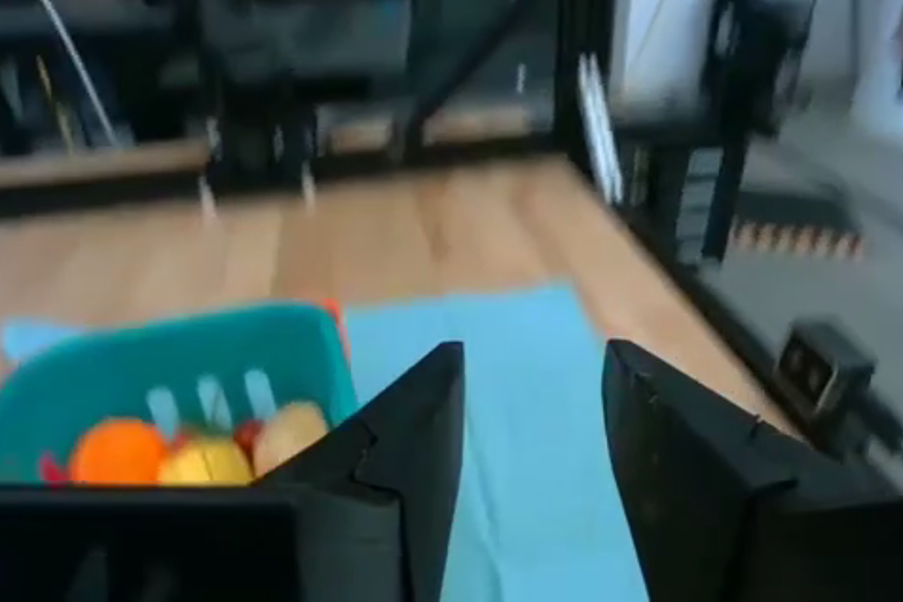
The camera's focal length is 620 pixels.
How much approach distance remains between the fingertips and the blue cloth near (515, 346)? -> The remaining forward travel before the fingers are even with the blue cloth near (515, 346) is 31.0 cm.
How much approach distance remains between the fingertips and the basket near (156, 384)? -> The remaining forward travel before the fingers are even with the basket near (156, 384) is 20.9 cm.
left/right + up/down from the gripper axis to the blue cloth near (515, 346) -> To center the blue cloth near (515, 346) on the tool axis, the gripper moves 1.3 cm to the right and 15.3 cm down.
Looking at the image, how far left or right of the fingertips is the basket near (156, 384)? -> Measured sideways from the fingers, the position of the basket near (156, 384) is 19.7 cm to the left.
